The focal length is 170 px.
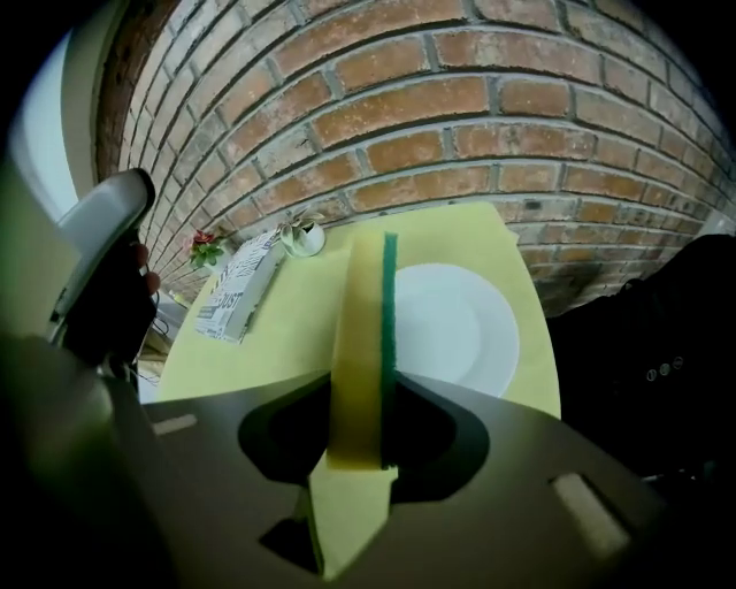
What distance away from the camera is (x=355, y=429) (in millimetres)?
76

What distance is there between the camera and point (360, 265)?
0.113 meters

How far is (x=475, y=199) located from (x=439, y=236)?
0.103m

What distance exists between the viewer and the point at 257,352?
0.716 ft

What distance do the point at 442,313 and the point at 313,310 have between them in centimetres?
16.0

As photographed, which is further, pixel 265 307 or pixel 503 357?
pixel 265 307

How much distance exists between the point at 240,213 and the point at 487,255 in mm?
480

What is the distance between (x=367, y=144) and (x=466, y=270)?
0.698 feet

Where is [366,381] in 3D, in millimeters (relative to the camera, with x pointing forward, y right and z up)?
(87, -1, -49)

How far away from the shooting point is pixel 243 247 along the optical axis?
38.1 centimetres

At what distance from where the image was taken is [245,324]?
0.824 feet

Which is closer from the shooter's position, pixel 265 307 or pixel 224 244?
pixel 265 307

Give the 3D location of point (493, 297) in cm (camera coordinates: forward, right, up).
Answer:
(13.7, 11.3, -0.7)

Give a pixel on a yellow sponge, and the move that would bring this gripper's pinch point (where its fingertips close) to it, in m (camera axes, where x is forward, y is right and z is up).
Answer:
(355, 322), offset (-0.006, 0.000, 0.034)

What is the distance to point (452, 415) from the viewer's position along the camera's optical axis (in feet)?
0.167

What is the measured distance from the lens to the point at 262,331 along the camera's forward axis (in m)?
0.237

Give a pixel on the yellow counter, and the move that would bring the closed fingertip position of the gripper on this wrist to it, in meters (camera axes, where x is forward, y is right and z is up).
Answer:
(259,345), offset (0.117, -0.153, -0.029)

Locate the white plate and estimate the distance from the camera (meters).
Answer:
(460, 329), 0.143 meters

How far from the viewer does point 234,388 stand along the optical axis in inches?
7.74

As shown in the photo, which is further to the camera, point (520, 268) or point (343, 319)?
point (520, 268)
